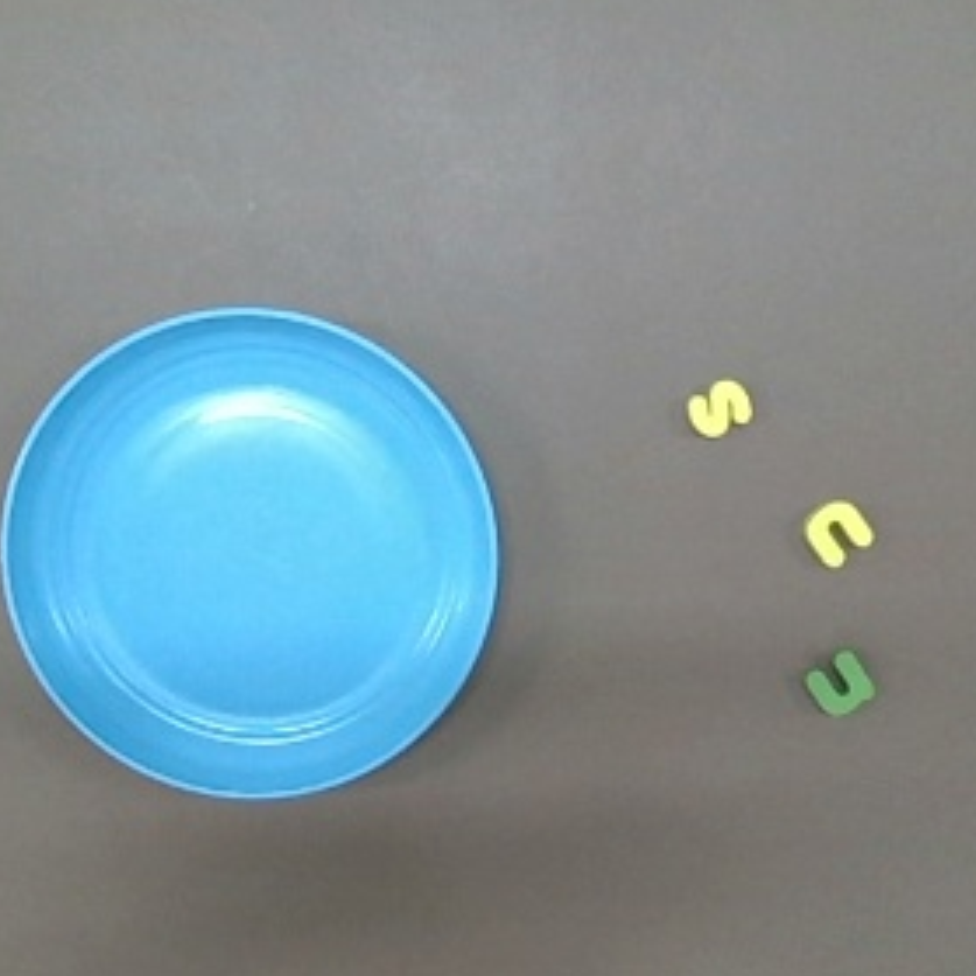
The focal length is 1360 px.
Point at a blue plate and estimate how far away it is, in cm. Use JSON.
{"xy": [246, 554], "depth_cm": 56.0}
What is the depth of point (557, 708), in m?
0.574
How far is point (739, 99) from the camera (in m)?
0.540
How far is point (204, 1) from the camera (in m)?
0.533
